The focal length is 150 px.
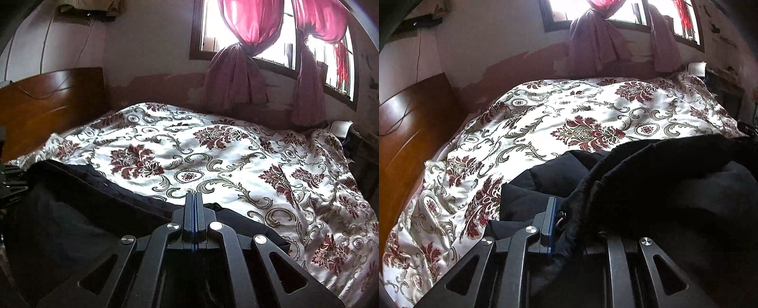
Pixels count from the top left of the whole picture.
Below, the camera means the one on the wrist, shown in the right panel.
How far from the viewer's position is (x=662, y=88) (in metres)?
0.754

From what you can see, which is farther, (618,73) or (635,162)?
(618,73)

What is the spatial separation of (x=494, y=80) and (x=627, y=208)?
131.6 cm

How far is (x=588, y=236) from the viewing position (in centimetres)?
8.2

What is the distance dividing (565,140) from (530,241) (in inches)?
11.97

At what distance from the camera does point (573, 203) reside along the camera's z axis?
4.13 inches

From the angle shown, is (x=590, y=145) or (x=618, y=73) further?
(x=618, y=73)

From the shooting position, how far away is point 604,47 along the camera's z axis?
0.784 metres

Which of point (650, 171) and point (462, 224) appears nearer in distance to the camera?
point (650, 171)

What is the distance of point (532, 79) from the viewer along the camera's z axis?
1017 mm

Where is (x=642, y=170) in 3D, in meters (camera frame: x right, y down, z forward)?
(0.064, 0.005, 0.111)

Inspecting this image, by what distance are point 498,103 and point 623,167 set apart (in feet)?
2.444

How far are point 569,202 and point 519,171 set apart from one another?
0.206m

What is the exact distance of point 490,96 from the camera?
106.5cm

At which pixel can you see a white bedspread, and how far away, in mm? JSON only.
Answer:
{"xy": [545, 118], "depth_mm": 425}

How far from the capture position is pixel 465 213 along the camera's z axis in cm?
27.9

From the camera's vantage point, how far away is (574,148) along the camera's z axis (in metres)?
0.336

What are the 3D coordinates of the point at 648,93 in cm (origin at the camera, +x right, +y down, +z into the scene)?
(31.0, -26.9, 43.8)
